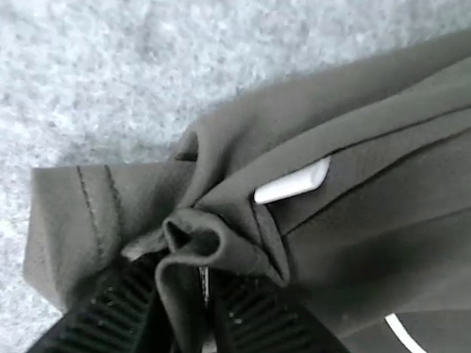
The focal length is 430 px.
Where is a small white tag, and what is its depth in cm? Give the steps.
Position in the image: (292, 185)
Opposite edges: (255, 202), (328, 169)
Apparent size = √((328 - 255)² + (202 - 169)²) = 80 px
True size ≈ 2.2 cm
Depth = focal length × true size / apparent size = 430 × 2.2 / 80 = 11.8 cm
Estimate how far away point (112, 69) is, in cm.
11.8
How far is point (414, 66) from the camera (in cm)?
11.5
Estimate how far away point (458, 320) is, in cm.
14.6
